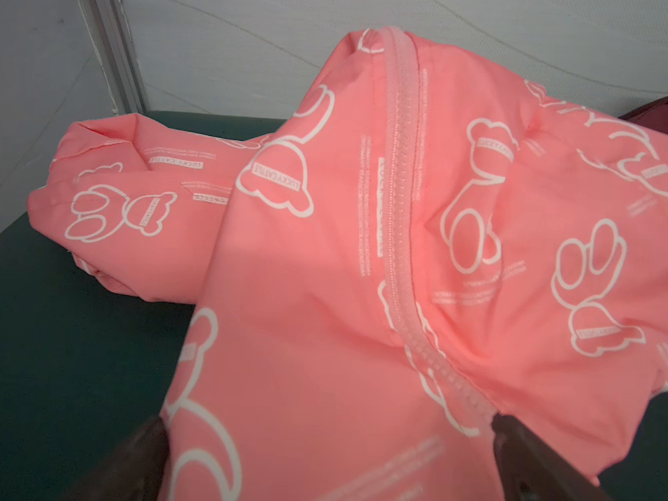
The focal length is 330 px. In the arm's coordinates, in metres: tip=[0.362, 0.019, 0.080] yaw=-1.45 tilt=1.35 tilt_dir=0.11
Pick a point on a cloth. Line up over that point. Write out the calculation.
Cloth: pixel (479, 250)
Where the gripper would land: (330, 444)
Error right in the image ≈ 0.063 m
Error up in the image ≈ 0.068 m
Image right, in the arm's axes = (cos(yaw), sin(yaw)) = (cos(-1.45), sin(-1.45)) = (0.121, -0.993)
Image up, in the arm's axes = (-sin(yaw), cos(yaw)) = (0.993, 0.121)
Move = error right × image right + error up × image up = 0.063 × (0.121, -0.993) + 0.068 × (0.993, 0.121) = (0.075, -0.054) m
New position = tip + move = (0.362, 0.019) + (0.075, -0.054) = (0.437, -0.035) m
Distance to move = √(0.075² + (-0.054)²) = 0.092 m
Lined up before moving (within 0.02 m)? 0.092 ≥ 0.02, so no
